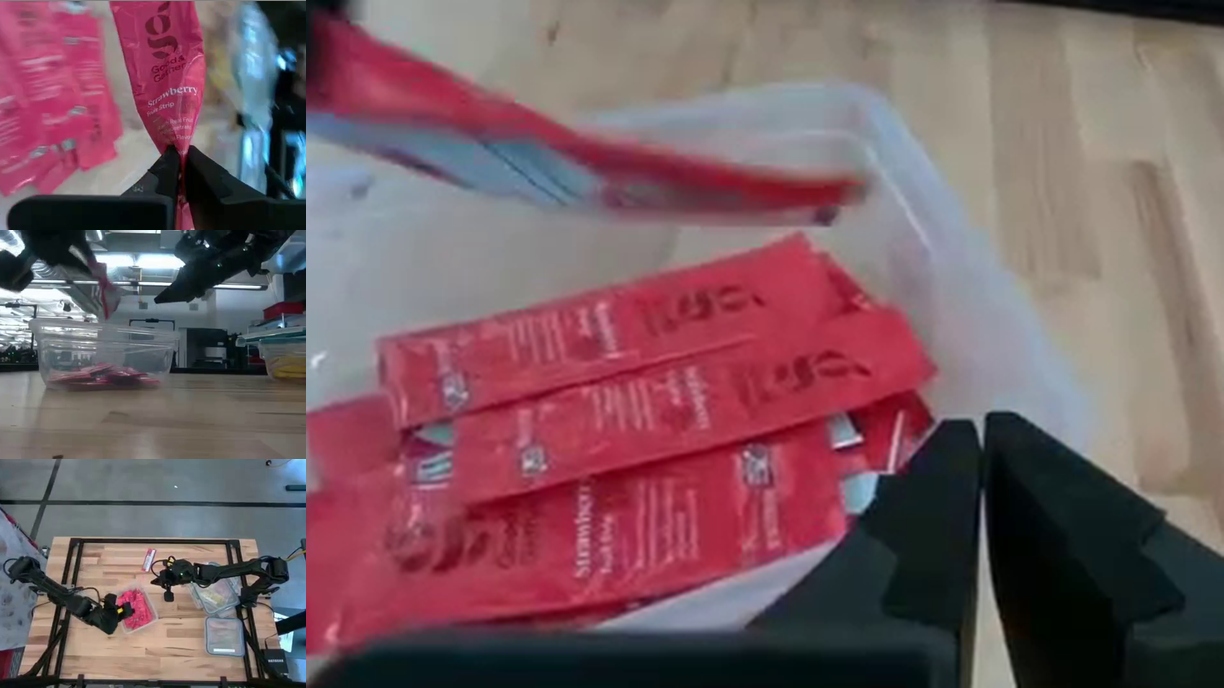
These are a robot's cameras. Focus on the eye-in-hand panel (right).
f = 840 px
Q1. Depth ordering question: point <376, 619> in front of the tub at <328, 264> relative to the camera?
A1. Yep.

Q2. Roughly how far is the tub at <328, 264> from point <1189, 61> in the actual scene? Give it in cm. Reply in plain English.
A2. The distance separating the tub at <328, 264> and point <1189, 61> is roughly 44.1 centimeters.

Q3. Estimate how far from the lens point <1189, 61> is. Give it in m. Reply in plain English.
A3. Point <1189, 61> appears at a camera distance of 0.447 meters.

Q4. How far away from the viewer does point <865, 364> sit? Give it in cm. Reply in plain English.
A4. Point <865, 364> appears at a camera distance of 28.7 centimeters.

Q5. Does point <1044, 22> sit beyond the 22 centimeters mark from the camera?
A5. Yep.

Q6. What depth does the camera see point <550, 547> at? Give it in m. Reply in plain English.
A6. From the viewpoint of this photo, point <550, 547> is 0.252 meters away.

